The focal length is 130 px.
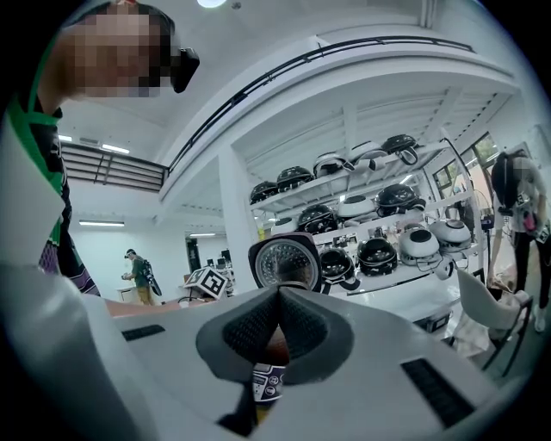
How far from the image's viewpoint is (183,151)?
7.734 feet

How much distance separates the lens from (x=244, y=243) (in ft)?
3.960

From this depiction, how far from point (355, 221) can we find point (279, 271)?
2.223ft

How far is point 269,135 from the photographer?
1.346 m

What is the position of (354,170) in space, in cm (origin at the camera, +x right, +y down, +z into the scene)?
(54.4, -39.4, 82.4)

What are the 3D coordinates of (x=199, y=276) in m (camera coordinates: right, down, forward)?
(-0.200, 0.129, 0.285)

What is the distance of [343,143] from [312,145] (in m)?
0.595

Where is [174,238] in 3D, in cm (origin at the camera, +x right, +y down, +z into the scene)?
(-344.3, 44.5, 360.2)

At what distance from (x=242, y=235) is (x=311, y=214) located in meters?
0.659

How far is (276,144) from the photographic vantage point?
1.835 metres

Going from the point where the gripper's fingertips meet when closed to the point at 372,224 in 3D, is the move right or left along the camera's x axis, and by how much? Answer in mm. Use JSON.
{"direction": "right", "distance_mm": 657}

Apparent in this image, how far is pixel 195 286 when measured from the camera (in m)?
0.259

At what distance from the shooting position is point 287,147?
6.446ft

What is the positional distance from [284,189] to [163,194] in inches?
110.10

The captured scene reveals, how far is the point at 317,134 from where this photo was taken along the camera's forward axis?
1.756 metres

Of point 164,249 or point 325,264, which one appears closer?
point 325,264

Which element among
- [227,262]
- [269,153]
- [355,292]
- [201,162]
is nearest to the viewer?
[355,292]

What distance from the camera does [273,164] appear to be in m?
2.401

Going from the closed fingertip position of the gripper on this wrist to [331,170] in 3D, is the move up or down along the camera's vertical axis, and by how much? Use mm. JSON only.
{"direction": "up", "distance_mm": 464}

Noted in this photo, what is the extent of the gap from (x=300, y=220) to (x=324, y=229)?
10.08 inches

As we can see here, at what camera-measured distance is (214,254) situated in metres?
6.021

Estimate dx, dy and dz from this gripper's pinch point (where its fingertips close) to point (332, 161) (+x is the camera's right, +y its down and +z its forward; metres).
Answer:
(0.421, -0.540, 0.798)

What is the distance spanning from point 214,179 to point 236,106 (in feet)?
4.759

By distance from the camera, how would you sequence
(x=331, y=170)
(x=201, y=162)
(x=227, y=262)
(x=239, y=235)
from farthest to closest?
(x=227, y=262), (x=201, y=162), (x=239, y=235), (x=331, y=170)

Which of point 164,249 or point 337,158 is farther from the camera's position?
point 164,249

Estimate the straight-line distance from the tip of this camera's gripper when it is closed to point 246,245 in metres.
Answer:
1.156

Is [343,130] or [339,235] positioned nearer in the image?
[339,235]
